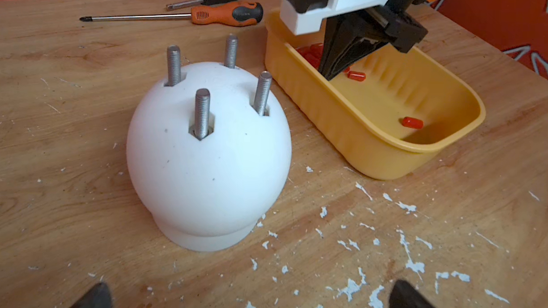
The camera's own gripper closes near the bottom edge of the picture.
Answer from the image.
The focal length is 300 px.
gripper axis vs the white dome: inside 5 cm? (Y/N)
Answer: Y
hmm, the yellow tray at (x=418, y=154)... left of my hand or right? Answer in a sentence.
Answer: In the photo, the yellow tray is found to the right of the gripper.
Where along the depth axis is the yellow tray, counting from the camera? Round it. Answer in a sentence.
Answer: From the viewpoint of this photo, the yellow tray is 27 cm away.
How far forward must the end effector still travel before its fingertips come level with the white dome? Round it. Answer in a sentence.
Answer: Looking down the gripper's axis, the fingertips are behind the white dome by 8 cm.
